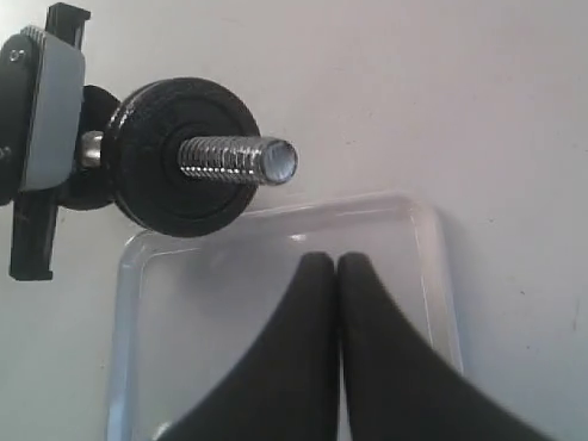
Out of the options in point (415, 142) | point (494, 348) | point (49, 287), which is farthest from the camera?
point (49, 287)

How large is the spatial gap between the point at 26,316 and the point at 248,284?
0.659ft

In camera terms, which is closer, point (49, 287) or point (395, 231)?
point (395, 231)

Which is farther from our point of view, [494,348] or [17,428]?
[17,428]

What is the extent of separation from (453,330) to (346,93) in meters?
0.211

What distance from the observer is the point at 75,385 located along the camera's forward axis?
483 mm

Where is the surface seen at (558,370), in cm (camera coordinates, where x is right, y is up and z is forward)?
(16.6, -9.3, 37.3)

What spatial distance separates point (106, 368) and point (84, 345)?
0.031 m

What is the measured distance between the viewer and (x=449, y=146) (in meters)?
0.443

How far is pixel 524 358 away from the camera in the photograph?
381mm

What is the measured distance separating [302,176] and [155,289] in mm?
149

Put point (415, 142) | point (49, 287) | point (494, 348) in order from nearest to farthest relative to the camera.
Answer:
point (494, 348)
point (415, 142)
point (49, 287)

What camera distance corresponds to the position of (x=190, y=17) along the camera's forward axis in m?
0.575

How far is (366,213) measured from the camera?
44.8 cm

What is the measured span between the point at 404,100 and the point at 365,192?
84mm

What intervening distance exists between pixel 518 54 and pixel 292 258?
0.782 ft

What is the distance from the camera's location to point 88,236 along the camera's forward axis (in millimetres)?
528

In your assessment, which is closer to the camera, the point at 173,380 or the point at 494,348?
the point at 494,348

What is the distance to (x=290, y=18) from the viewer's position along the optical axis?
0.533m

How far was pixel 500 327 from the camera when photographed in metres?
0.392

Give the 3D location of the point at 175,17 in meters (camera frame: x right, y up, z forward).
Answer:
(-0.118, 0.203, 0.581)

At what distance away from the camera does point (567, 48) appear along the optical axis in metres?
0.436

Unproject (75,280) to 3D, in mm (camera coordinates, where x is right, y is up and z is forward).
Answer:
(-184, -50, 516)
